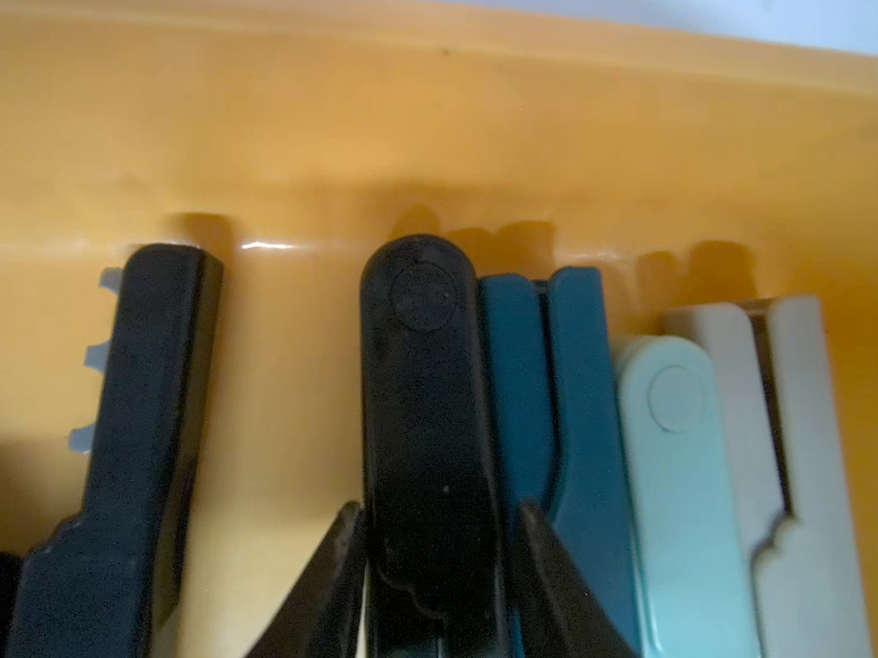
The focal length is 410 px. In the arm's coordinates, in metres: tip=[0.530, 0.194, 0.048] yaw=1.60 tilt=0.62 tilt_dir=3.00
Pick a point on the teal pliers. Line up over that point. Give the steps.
Teal pliers: pixel (551, 383)
Spot straight below the gripper: (444, 521)
Offset right in the image ≈ 0.029 m
Offset up in the image ≈ 0.029 m
Image right, in the arm's axes = (cos(yaw), sin(yaw)) = (cos(1.60), sin(1.60)) = (-0.029, 1.000)
Image up, in the arm's axes = (-sin(yaw), cos(yaw)) = (-1.000, -0.029)
Move = offset right · image right + offset up · image up = 0.029 · (-0.029, 1.000) + 0.029 · (-1.000, -0.029) = (-0.030, 0.028) m
Target = tip + move = (0.530, 0.194) + (-0.030, 0.028) = (0.500, 0.222) m
Distance to move = √((-0.030)² + 0.028²) = 0.041 m
Lined up already (within 0.02 m)? 0.041 ≥ 0.02, so no
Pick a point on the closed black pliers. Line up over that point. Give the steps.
Closed black pliers: pixel (423, 401)
Spot straight below the gripper: (444, 521)
Offset right in the image ≈ -0.005 m
Offset up in the image ≈ 0.026 m
Image right, in the arm's axes = (cos(yaw), sin(yaw)) = (cos(1.60), sin(1.60)) = (-0.029, 1.000)
Image up, in the arm's axes = (-sin(yaw), cos(yaw)) = (-1.000, -0.029)
Move = offset right · image right + offset up · image up = -0.005 · (-0.029, 1.000) + 0.026 · (-1.000, -0.029) = (-0.026, -0.006) m
Target = tip + move = (0.530, 0.194) + (-0.026, -0.006) = (0.504, 0.188) m
Distance to move = √((-0.026)² + (-0.006)²) = 0.027 m
Lined up already (within 0.02 m)? 0.027 ≥ 0.02, so no
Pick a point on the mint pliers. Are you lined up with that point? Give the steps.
Mint pliers: pixel (678, 465)
Spot straight below the gripper: (444, 521)
Offset right in the image ≈ 0.062 m
Offset up in the image ≈ 0.009 m
Image right, in the arm's axes = (cos(yaw), sin(yaw)) = (cos(1.60), sin(1.60)) = (-0.029, 1.000)
Image up, in the arm's axes = (-sin(yaw), cos(yaw)) = (-1.000, -0.029)
Move = offset right · image right + offset up · image up = 0.062 · (-0.029, 1.000) + 0.009 · (-1.000, -0.029) = (-0.011, 0.062) m
Target = tip + move = (0.530, 0.194) + (-0.011, 0.062) = (0.519, 0.256) m
Distance to move = √((-0.011)² + 0.062²) = 0.063 m
Lined up (within 0.02 m)? 0.063 ≥ 0.02, so no
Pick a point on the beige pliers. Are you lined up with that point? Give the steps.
Beige pliers: pixel (791, 406)
Spot straight below the gripper: (444, 521)
Offset right in the image ≈ 0.099 m
Offset up in the image ≈ 0.023 m
Image right, in the arm's axes = (cos(yaw), sin(yaw)) = (cos(1.60), sin(1.60)) = (-0.029, 1.000)
Image up, in the arm's axes = (-sin(yaw), cos(yaw)) = (-1.000, -0.029)
Move = offset right · image right + offset up · image up = 0.099 · (-0.029, 1.000) + 0.023 · (-1.000, -0.029) = (-0.026, 0.098) m
Target = tip + move = (0.530, 0.194) + (-0.026, 0.098) = (0.504, 0.292) m
Distance to move = √((-0.026)² + 0.098²) = 0.101 m
Lined up (within 0.02 m)? 0.101 ≥ 0.02, so no
